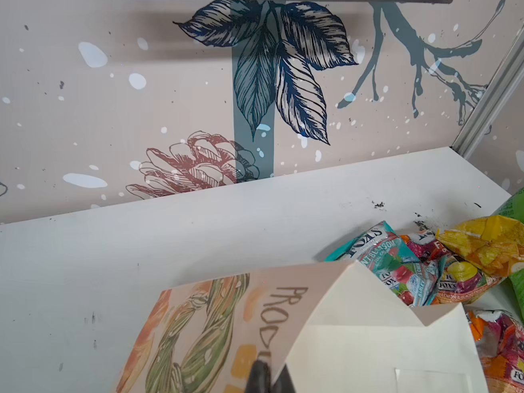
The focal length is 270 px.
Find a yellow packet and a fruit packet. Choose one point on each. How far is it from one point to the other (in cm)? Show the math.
Yellow packet: at (494, 241), depth ~ 38.5 cm
Fruit packet: at (520, 387), depth ~ 29.7 cm
Offset in the image plane ~ 14.9 cm
Depth offset = 38.5 - 29.7 = 8.8 cm
Total distance = sqrt(offset in the image plane**2 + depth offset**2) = sqrt(14.9**2 + 8.8**2) = 17.3 cm
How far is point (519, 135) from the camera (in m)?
0.649
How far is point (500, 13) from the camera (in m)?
0.549
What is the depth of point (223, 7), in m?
0.399
